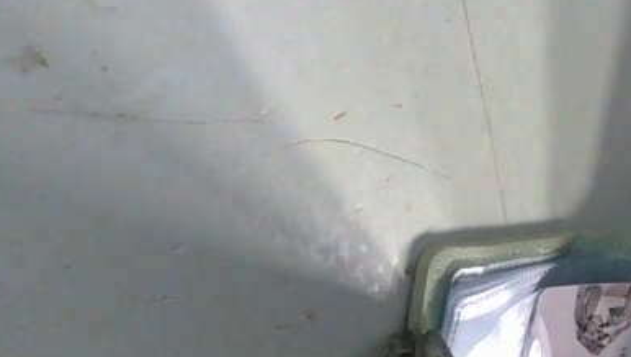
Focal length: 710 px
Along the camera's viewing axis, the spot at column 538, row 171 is sixteen centimetres out.
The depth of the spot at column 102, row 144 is ten centimetres.
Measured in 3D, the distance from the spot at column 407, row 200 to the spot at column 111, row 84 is six centimetres.
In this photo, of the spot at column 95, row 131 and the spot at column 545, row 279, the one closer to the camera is the spot at column 95, row 131.
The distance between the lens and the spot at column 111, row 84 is ten centimetres.
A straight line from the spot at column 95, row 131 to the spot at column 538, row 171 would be eleven centimetres long.
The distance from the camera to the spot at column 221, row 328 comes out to twelve centimetres.
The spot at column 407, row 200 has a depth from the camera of fourteen centimetres.
